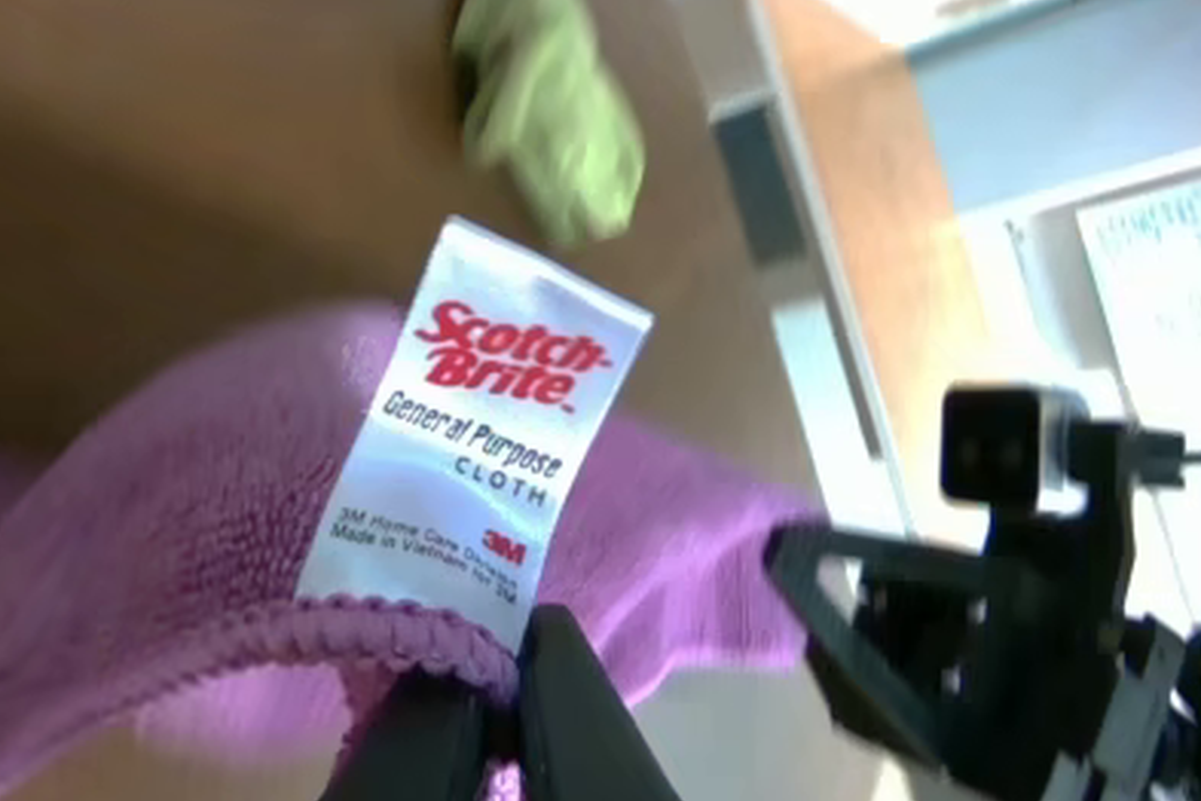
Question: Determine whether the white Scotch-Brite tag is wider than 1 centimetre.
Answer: yes

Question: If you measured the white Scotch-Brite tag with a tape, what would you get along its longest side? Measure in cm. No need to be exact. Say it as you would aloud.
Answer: three centimetres

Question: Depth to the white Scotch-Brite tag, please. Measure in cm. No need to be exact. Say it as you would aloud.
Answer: nine centimetres

